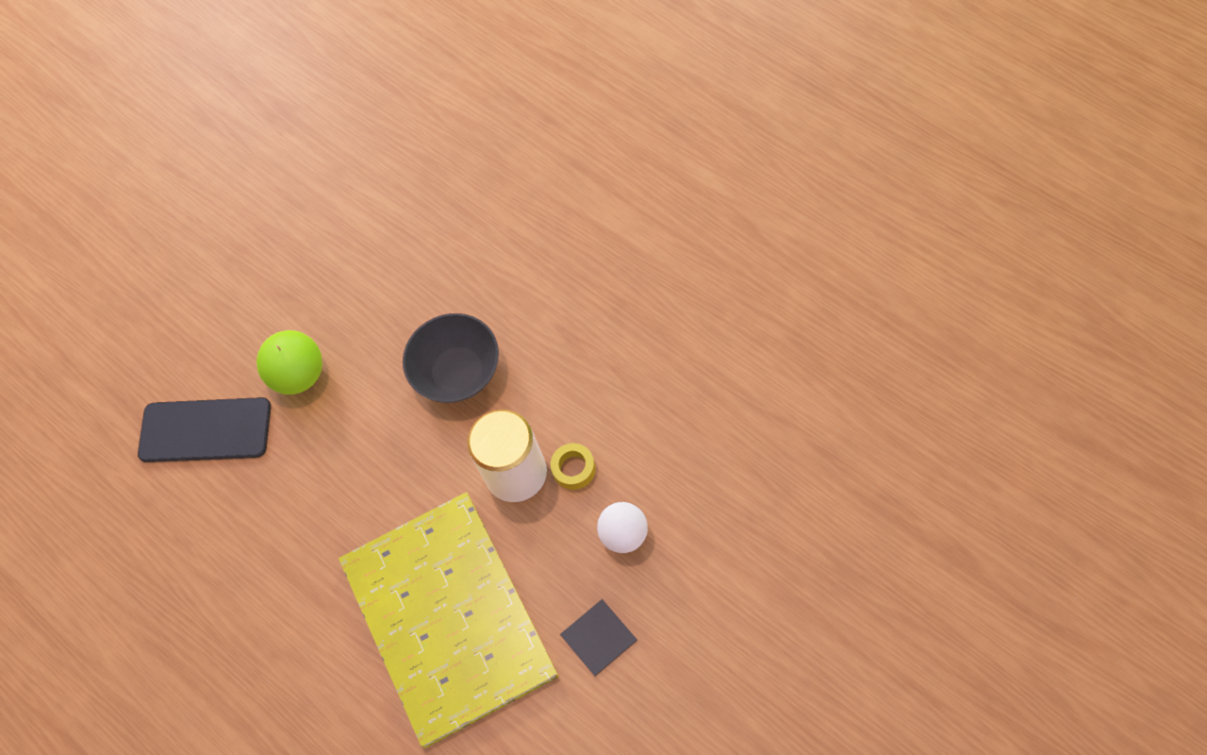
Any idea how far the bowl near 451,358 is from the phone near 205,429? Use meters.
approximately 0.31 m

Quick one: depth of the phone near 205,429? Use meters.
approximately 1.73 m

how far away is the bowl near 451,358 from the camera in this shot
Use meters.
approximately 1.73 m

Quick one: depth of the ball near 622,528? Use meters.
approximately 1.56 m

Could you figure out which of the spot at 983,69 and the spot at 522,612 is farther away?
the spot at 983,69

